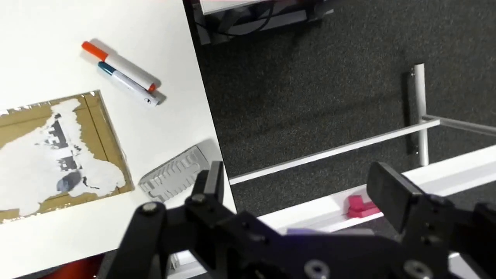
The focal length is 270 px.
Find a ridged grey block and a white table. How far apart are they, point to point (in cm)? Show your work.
Ridged grey block: pixel (176, 174), depth ≈ 50.5 cm
White table: pixel (166, 128), depth ≈ 53.6 cm
Gap in the image plane ≈ 9.4 cm
Depth gap = 53.6 - 50.5 = 3.1 cm
Distance = sqrt(gap in the image plane^2 + depth gap^2) = sqrt(9.4^2 + 3.1^2) = 9.9 cm
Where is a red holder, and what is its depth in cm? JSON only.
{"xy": [361, 207], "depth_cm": 69.5}
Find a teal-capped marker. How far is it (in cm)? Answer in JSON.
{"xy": [134, 86], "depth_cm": 49.3}
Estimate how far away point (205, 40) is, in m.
1.119
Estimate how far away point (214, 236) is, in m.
0.097
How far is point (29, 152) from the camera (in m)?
0.505
